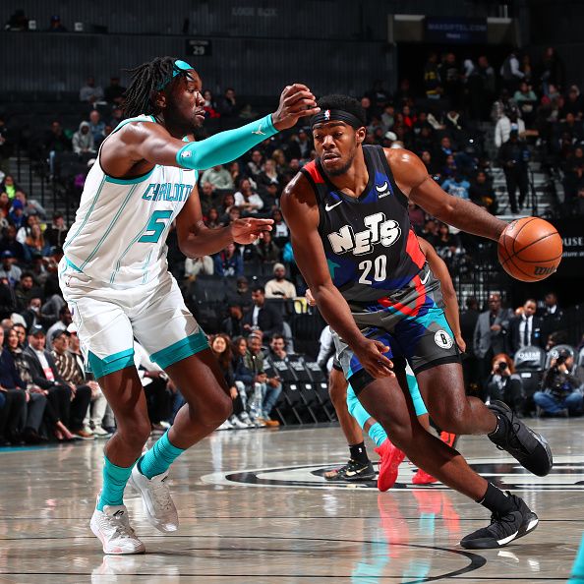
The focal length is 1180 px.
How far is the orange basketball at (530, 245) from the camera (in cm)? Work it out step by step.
Edge pixels: (530, 216), (530, 282)
Actual size ≈ 28.8 cm
Size in the image = 282 − 216 = 66 px
Distance from the camera = focal length × actual size / size in the image = 1180 × 28.8 / 66 = 514.9 cm
